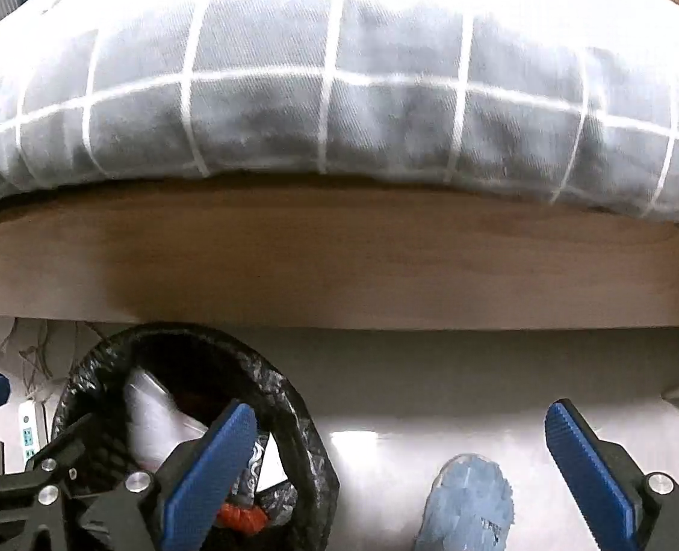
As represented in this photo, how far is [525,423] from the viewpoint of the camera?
47.8 cm

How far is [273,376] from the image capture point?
28.7cm

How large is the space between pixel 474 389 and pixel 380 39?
51.2cm

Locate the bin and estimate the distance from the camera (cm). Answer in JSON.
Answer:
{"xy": [308, 520], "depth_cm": 22.7}

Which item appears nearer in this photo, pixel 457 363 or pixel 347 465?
pixel 347 465

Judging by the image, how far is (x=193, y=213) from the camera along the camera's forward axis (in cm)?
18.6

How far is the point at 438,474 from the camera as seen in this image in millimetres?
454

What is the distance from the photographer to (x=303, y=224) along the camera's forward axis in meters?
0.192

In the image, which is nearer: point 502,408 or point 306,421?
point 306,421

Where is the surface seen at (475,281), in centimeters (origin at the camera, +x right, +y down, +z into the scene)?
(9.0, 0.3, 23.6)

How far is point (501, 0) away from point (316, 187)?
11.5 centimetres

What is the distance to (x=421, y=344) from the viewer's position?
0.551 meters

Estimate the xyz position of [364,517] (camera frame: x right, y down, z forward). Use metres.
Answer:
(0.022, 0.331, 0.433)

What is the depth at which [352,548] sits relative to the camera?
16.22 inches

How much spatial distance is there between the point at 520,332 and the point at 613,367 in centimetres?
19.8

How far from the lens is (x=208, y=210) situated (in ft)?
0.604

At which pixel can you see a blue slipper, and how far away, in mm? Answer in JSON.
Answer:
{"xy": [468, 508], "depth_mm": 388}

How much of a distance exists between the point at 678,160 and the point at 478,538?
0.469m

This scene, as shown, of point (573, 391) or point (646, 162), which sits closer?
point (646, 162)

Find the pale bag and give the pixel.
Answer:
(151, 424)
